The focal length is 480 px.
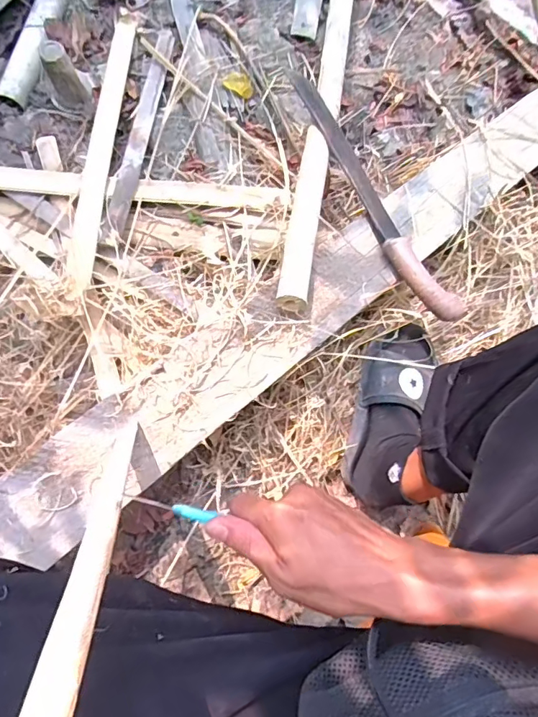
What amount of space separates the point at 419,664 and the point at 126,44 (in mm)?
951

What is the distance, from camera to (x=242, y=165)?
75.7cm

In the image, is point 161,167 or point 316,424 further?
point 161,167

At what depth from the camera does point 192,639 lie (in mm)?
359

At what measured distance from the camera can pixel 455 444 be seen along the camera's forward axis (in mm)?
511

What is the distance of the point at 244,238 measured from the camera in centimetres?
72.5

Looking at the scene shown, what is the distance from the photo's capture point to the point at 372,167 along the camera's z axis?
2.630ft

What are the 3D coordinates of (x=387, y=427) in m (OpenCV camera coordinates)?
(0.158, 0.092, 0.638)

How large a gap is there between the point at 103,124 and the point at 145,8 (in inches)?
10.42

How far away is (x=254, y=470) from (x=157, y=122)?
569 millimetres

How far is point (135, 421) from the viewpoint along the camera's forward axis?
0.547 meters

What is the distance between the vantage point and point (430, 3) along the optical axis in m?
0.891

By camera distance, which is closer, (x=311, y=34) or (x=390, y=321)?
(x=390, y=321)

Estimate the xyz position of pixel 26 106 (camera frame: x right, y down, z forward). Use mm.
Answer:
(-400, -416, 791)

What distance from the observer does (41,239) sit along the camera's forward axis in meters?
0.711

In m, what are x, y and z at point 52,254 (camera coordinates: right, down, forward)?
(-0.321, -0.154, 0.710)

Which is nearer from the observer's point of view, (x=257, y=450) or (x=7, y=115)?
(x=257, y=450)

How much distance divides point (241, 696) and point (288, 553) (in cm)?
13.4

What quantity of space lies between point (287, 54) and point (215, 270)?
42.7cm

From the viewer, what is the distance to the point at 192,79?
2.568ft

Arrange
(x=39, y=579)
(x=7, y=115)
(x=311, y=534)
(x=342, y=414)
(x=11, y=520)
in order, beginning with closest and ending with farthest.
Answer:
(x=311, y=534)
(x=39, y=579)
(x=11, y=520)
(x=342, y=414)
(x=7, y=115)

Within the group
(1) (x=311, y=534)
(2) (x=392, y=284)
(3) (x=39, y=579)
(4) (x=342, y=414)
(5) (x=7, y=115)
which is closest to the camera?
(1) (x=311, y=534)

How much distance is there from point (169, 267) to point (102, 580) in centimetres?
54.6
